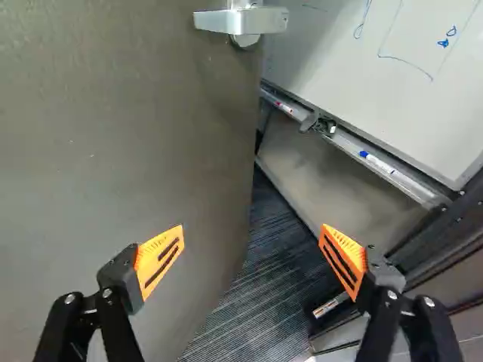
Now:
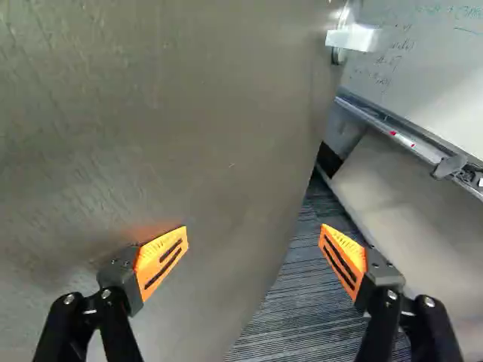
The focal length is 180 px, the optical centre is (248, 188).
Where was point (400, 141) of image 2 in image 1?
[283, 109]
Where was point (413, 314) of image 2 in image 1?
on the gripper
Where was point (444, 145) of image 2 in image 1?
[306, 105]
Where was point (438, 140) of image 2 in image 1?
[303, 102]
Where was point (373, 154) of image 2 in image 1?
[280, 126]
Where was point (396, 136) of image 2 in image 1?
[280, 105]
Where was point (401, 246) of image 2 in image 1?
[309, 196]
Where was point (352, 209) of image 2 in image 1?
[274, 176]
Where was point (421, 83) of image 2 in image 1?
[288, 57]
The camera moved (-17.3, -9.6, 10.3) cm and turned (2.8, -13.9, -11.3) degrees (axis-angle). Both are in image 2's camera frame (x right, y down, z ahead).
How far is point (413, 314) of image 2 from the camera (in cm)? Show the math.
In image 1: it moves with the camera, so can't triangulate
Estimated depth: about 9.9 cm
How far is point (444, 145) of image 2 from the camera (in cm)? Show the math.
In image 1: (306, 105)
Lens distortion: too large to triangulate
Estimated depth: about 60.6 cm
